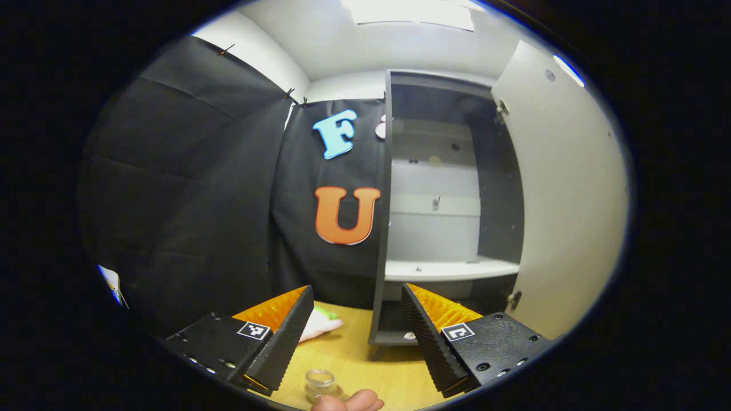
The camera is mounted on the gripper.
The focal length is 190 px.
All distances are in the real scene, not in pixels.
[request] distance the spot at pixel (425, 209) and the spot at pixel (305, 112)
[reply] 105.8 cm
[request] closest to cam between the spot at pixel (264, 109) and the spot at pixel (305, 112)?
[reply] The spot at pixel (264, 109)
[request] what is distance of the spot at pixel (425, 209) to the camera
[reply] 60.7 cm
[request] How far back from the lens is the spot at pixel (216, 164)?
[reply] 59.7 cm
[request] What depth does the camera see the spot at pixel (477, 274) at?
[reply] 29.6 cm
[request] Is the separation between the spot at pixel (356, 280) and the camera under 30 cm?
[reply] No
[request] What's the distance from my viewpoint to the spot at pixel (373, 88)?
[reply] 113.0 cm
